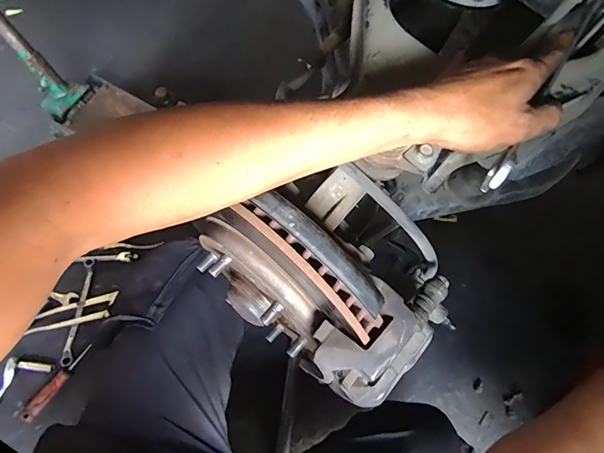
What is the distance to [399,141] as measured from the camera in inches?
10.93

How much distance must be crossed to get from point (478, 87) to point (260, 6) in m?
1.400

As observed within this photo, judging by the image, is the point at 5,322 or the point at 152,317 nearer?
the point at 5,322

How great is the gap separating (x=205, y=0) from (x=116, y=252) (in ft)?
3.218

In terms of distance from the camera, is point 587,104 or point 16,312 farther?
point 587,104

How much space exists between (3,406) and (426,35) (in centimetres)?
96.9

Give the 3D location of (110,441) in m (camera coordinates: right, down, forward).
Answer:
(-0.248, 0.277, 0.500)

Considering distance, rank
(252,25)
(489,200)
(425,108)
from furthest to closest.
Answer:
(252,25), (489,200), (425,108)

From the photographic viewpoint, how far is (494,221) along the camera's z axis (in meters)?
1.057

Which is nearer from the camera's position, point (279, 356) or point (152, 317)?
point (152, 317)

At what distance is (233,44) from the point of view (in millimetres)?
1503

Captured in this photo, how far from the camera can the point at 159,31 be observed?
4.578 ft

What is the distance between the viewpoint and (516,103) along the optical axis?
0.922 ft

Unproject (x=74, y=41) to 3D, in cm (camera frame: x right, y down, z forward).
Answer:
(-76.3, -62.0, 129.3)

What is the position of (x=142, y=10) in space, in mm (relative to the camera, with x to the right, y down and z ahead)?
(-550, -740, 1329)

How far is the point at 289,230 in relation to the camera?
29.3 cm

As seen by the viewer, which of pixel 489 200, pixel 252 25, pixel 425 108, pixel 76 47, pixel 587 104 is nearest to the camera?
pixel 425 108

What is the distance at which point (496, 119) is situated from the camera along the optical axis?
28.0 cm

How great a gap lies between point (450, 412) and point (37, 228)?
86.0 cm

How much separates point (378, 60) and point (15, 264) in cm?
31.9

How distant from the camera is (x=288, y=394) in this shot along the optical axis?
0.789 meters

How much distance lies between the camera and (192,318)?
590 millimetres

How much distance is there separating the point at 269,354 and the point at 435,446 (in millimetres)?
352
